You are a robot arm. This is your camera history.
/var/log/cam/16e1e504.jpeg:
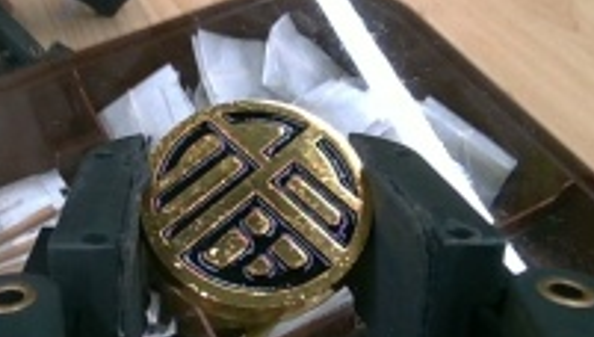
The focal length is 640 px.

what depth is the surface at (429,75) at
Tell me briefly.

0.252 m from the camera.

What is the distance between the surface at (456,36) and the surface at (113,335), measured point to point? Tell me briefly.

0.303 m

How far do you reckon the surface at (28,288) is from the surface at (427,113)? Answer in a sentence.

It's about 0.192 m.

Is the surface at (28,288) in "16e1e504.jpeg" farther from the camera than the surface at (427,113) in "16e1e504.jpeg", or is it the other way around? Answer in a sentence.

That's the surface at (427,113) in "16e1e504.jpeg".

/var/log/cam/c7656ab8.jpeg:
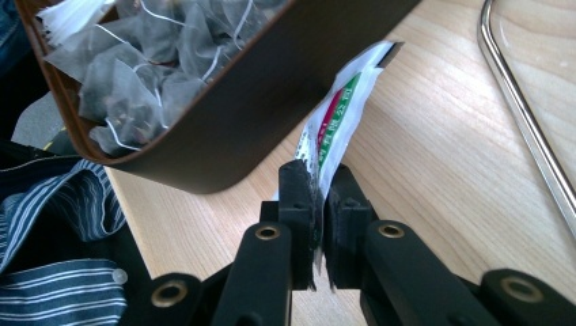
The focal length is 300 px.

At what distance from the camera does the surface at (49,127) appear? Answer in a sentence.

That's 1.498 m.

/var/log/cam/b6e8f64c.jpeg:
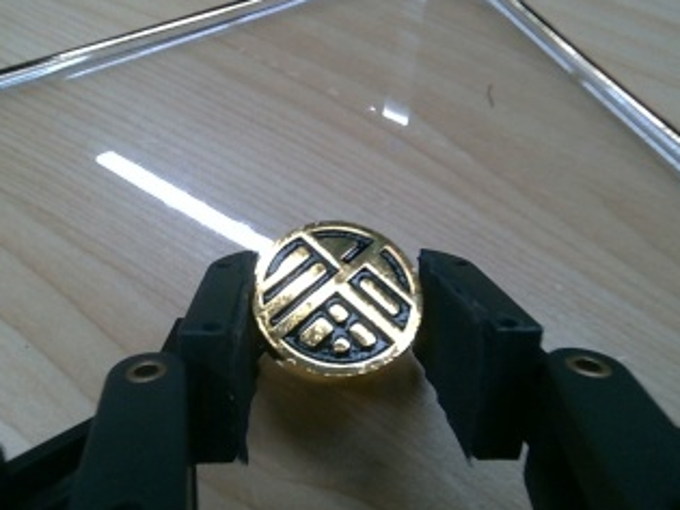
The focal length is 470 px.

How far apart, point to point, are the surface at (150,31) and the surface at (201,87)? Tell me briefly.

About 0.035 m, straight-line.

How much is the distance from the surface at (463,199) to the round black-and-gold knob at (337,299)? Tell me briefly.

Roughly 0.070 m in a straight line.

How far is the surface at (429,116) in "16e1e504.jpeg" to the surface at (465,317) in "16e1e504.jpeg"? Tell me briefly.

Around 0.169 m, point to point.

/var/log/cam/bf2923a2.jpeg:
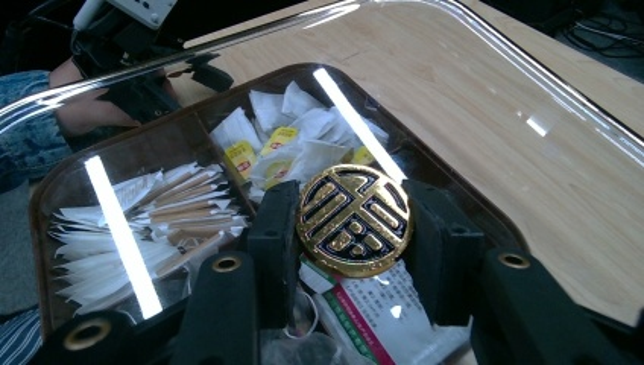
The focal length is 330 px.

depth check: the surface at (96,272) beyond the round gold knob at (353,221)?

yes

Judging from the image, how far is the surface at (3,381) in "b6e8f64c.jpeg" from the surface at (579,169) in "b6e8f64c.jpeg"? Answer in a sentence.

It comes to 0.169 m.

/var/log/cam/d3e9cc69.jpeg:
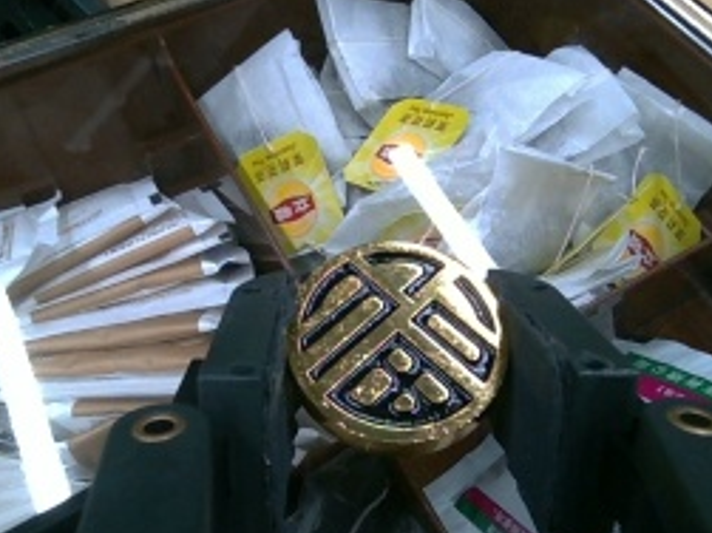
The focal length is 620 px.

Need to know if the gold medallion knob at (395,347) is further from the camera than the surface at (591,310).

no

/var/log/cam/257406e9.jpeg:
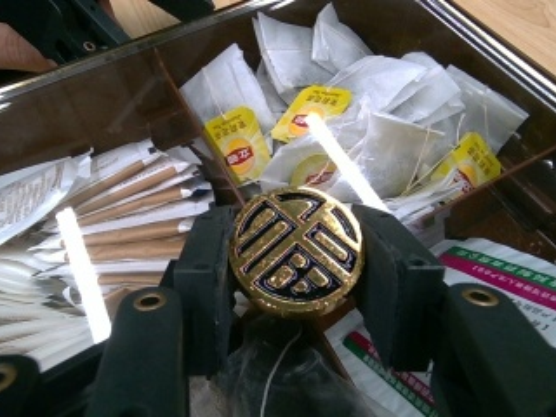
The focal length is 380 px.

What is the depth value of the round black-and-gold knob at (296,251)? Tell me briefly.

Estimated at 0.088 m.

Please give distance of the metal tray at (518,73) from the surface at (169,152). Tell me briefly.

Looks like 0.155 m.

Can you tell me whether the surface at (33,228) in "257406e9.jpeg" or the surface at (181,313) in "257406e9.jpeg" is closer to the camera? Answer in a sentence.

The surface at (181,313) in "257406e9.jpeg" is nearer the lens.

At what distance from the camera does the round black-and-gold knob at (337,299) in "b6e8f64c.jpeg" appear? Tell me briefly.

Looks like 0.086 m.

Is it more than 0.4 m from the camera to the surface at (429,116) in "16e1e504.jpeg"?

no

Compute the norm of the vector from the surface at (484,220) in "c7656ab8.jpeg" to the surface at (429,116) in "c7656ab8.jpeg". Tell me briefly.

Close to 0.051 m.

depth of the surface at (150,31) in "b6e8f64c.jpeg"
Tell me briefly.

About 0.162 m.

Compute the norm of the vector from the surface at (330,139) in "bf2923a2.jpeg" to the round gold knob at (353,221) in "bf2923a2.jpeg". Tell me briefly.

About 0.185 m, straight-line.

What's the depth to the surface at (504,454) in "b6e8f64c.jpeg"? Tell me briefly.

Close to 0.076 m.

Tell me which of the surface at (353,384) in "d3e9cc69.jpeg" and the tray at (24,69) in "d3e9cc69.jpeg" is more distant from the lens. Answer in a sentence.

The tray at (24,69) in "d3e9cc69.jpeg" is deeper.

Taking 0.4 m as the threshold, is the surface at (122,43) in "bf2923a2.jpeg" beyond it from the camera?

no

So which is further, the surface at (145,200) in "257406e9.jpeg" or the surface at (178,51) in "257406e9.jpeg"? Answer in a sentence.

My answer is the surface at (178,51) in "257406e9.jpeg".

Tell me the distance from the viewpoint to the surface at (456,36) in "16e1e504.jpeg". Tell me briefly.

0.342 m or so.

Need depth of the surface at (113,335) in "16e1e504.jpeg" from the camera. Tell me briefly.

Approximately 0.070 m.

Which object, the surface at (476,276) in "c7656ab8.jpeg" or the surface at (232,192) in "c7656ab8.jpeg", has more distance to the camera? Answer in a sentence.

The farther one is the surface at (232,192) in "c7656ab8.jpeg".

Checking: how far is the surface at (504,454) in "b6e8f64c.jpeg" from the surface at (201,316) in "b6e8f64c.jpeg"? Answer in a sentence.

It comes to 0.052 m.

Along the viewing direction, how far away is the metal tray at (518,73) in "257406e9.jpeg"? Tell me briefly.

Looks like 0.155 m.

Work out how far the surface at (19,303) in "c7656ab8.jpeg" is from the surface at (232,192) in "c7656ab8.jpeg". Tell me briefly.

Approximately 0.169 m.

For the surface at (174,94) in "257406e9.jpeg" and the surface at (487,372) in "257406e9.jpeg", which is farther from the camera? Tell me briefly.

The surface at (174,94) in "257406e9.jpeg", I'd say.

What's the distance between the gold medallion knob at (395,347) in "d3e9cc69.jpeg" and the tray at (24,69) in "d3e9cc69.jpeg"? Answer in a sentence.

It's about 0.135 m.

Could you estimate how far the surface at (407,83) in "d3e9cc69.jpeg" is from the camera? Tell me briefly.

0.184 m from the camera.

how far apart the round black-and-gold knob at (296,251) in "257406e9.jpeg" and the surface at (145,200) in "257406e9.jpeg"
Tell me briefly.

roughly 0.083 m

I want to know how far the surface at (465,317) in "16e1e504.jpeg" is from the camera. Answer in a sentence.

I'd estimate 0.077 m.

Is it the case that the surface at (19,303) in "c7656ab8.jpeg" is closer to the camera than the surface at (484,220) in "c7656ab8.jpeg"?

no

